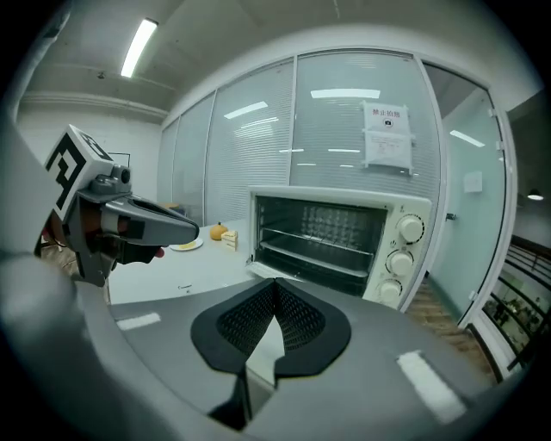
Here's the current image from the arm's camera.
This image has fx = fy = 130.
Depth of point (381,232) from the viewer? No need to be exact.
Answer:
~21 cm.
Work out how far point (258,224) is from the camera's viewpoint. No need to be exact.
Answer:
~38 cm.
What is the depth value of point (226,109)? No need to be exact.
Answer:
~115 cm.
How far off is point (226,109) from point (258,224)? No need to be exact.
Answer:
~151 cm.
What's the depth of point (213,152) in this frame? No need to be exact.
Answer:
~130 cm.
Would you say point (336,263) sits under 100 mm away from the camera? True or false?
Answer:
False.
